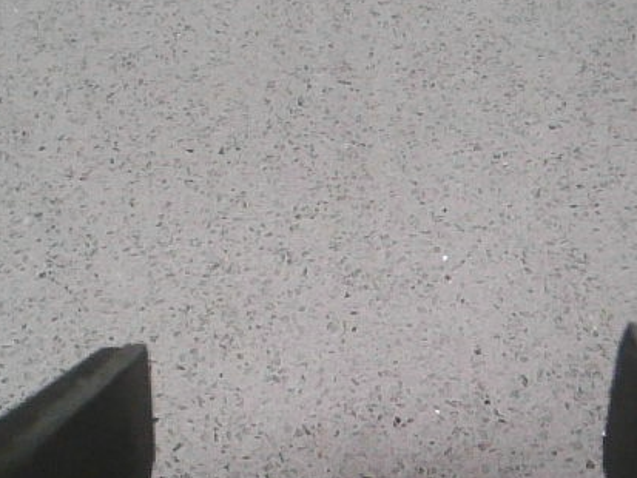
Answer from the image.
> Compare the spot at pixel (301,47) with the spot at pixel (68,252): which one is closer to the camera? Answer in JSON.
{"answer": "spot at pixel (68,252)"}
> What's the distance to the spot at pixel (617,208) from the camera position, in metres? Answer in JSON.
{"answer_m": 0.313}
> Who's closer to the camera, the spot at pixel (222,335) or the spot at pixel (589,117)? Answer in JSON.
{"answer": "spot at pixel (222,335)"}
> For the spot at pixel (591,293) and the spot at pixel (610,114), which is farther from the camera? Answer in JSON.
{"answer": "spot at pixel (610,114)"}
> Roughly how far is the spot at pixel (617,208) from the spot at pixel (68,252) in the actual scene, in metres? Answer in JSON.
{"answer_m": 0.229}
